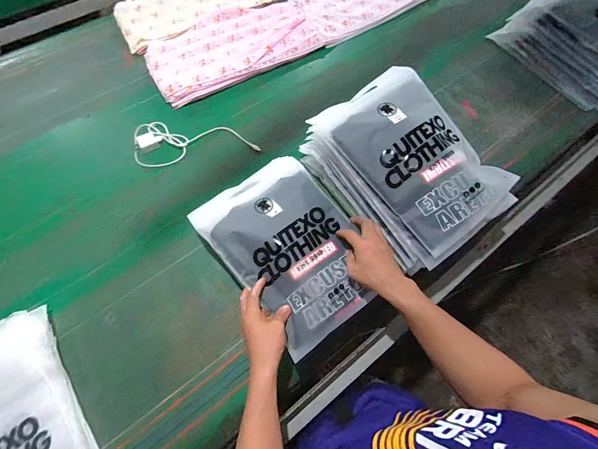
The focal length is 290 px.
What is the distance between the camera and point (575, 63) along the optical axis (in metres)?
0.855

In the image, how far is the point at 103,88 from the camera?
33.56 inches

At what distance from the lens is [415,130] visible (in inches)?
20.84

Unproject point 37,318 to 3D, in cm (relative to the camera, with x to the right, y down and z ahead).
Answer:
(-48.3, 17.4, 53.9)

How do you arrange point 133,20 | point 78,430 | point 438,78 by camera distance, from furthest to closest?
point 133,20
point 438,78
point 78,430

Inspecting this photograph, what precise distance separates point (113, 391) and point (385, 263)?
0.537 metres

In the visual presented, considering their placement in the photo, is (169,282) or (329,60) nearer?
(169,282)

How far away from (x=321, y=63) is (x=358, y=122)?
17.47 inches

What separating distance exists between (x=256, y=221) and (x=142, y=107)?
53.3cm

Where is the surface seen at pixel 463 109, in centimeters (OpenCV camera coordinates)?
(45.0, -31.4, 79.6)

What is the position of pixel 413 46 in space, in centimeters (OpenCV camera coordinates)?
(35.5, -55.0, 90.2)

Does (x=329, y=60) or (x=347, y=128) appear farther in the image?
(x=329, y=60)

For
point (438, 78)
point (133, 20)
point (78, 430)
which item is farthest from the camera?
point (133, 20)

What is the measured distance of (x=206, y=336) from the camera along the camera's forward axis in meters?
0.562

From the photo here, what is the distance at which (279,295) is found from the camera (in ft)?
1.732

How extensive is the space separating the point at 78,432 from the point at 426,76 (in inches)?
45.06

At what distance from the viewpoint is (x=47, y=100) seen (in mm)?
843

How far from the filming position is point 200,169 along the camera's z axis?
28.55 inches

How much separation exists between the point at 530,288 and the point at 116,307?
0.925m

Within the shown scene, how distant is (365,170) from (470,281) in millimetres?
540

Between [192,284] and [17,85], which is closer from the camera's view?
[192,284]

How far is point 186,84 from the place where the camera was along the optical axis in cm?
77.3

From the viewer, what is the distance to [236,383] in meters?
0.537
